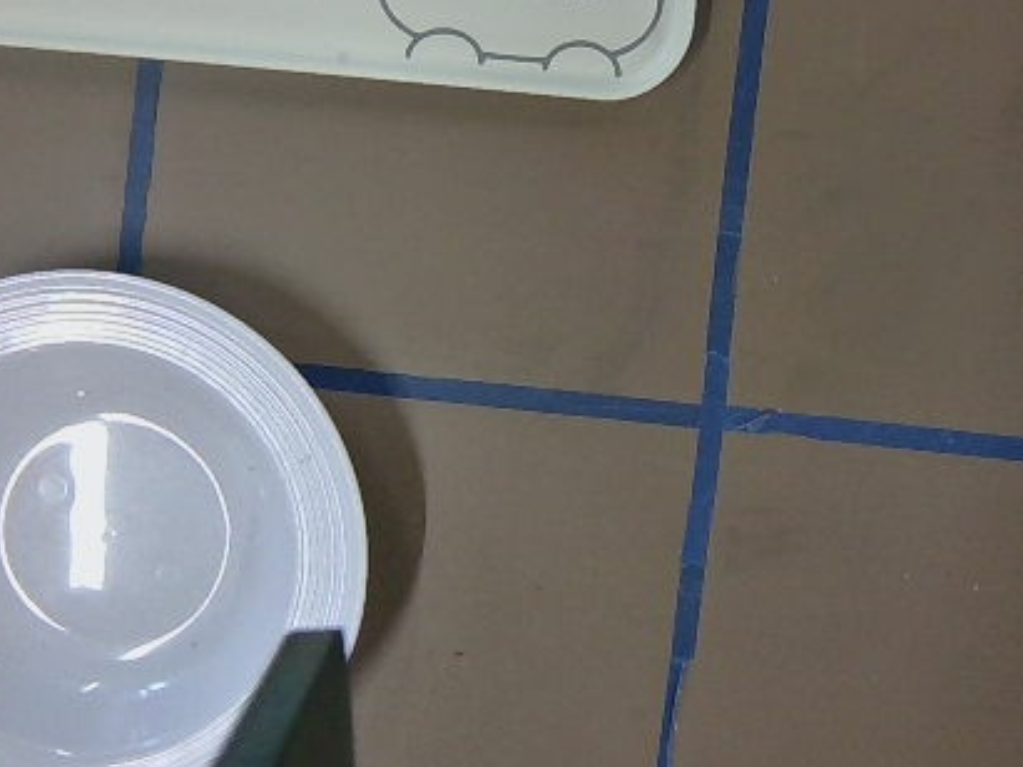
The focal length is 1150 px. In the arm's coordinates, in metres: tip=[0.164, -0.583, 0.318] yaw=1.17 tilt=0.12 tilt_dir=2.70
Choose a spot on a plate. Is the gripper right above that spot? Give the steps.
Plate: pixel (85, 499)
Where the gripper would land: (637, 391)
Gap right in the picture ~ -0.227 m
Gap up in the picture ~ -0.040 m
Picture right, in the arm's axes = (cos(yaw), sin(yaw)) = (cos(1.17), sin(1.17)) = (0.390, 0.921)
Picture up, in the arm's axes = (-sin(yaw), cos(yaw)) = (-0.921, 0.390)
Move = gap right * picture right + gap up * picture up = -0.227 * (0.390, 0.921) + (-0.040) * (-0.921, 0.390) = (-0.052, -0.225) m
Target = tip + move = (0.164, -0.583) + (-0.052, -0.225) = (0.112, -0.808) m
Distance to move = sqrt((-0.052)**2 + (-0.225)**2) = 0.231 m
Lined up (within 0.02 m)? 0.231 >= 0.02, so no
